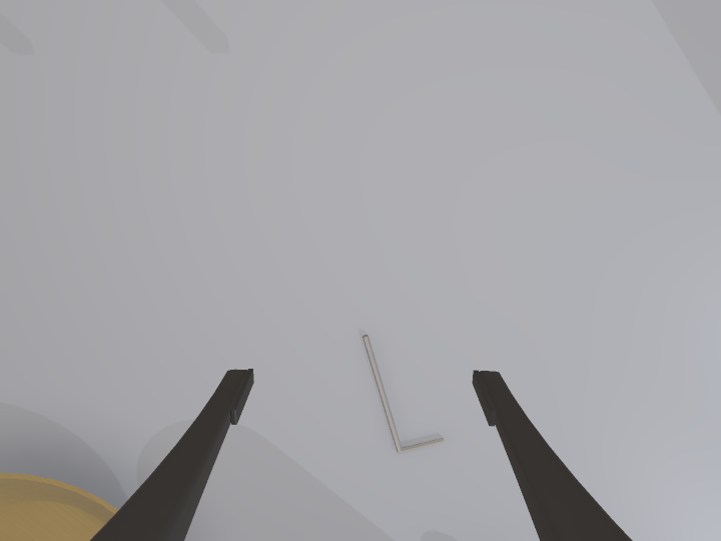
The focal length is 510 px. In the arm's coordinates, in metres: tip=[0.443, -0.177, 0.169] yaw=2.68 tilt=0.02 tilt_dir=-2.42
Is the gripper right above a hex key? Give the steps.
Hex key: pixel (388, 408)
Spot straight below the gripper: (361, 290)
Offset right in the image ≈ 0.013 m
Offset up in the image ≈ -0.062 m
Image right, in the arm's axes = (cos(yaw), sin(yaw)) = (cos(2.68), sin(2.68)) = (-0.895, 0.445)
Image up, in the arm's axes = (-sin(yaw), cos(yaw)) = (-0.445, -0.895)
Move = offset right × image right + offset up × image up = 0.013 × (-0.895, 0.445) + (-0.062) × (-0.445, -0.895) = (0.016, 0.061) m
New position = tip + move = (0.443, -0.177) + (0.016, 0.061) = (0.459, -0.116) m
Distance to move = √(0.016² + 0.061²) = 0.063 m
Lined up (within 0.02 m)? 0.063 ≥ 0.02, so no
